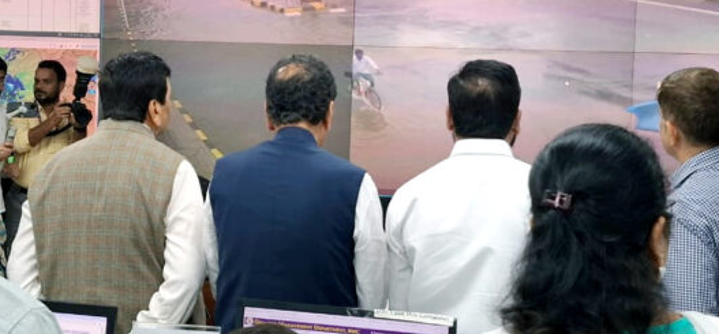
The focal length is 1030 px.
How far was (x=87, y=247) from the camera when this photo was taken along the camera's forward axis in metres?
2.60

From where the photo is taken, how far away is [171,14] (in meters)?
4.51

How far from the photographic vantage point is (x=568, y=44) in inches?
170

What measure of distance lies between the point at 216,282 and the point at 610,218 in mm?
1640

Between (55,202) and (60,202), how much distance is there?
0.02 m

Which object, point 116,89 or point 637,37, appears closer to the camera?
point 116,89

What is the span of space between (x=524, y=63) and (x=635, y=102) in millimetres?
478

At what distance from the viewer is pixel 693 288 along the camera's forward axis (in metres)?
2.39

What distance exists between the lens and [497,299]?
7.92 feet

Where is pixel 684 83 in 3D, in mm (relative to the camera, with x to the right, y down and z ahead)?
(791, -204, 2549)

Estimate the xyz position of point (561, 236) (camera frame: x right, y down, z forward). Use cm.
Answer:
(24, 8, 122)

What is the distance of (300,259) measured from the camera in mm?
2528

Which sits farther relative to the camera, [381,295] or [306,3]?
[306,3]

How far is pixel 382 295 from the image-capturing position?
265cm

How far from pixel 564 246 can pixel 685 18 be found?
330 cm

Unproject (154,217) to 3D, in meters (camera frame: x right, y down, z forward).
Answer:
(-0.53, 0.13, 2.61)

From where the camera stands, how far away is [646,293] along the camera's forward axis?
1216mm

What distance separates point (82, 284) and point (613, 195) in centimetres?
174

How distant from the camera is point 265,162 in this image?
2.58 m

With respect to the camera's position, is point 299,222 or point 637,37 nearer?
point 299,222

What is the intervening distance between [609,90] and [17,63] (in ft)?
8.44
